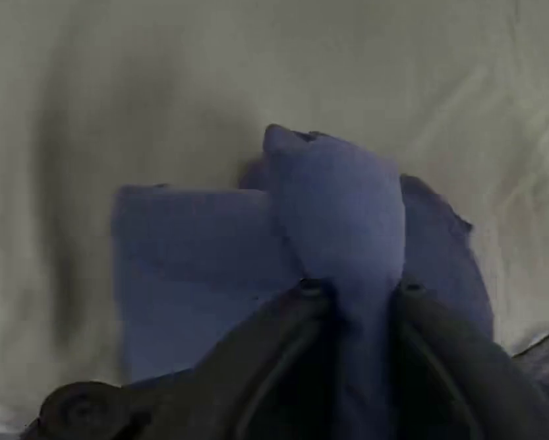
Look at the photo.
- So how far away from us is the spot at (x=455, y=187) in this picture (cm)? No need to be exact.
- 31 cm
- Depth estimate for the spot at (x=76, y=18), please. Use cm. No need to be exact.
- 23 cm
- How far is the spot at (x=76, y=214) from where the picture was taken (cm)? No need to be exact.
- 22 cm
- camera to the spot at (x=258, y=152) distance pls
Use cm. No need to be exact.
- 26 cm
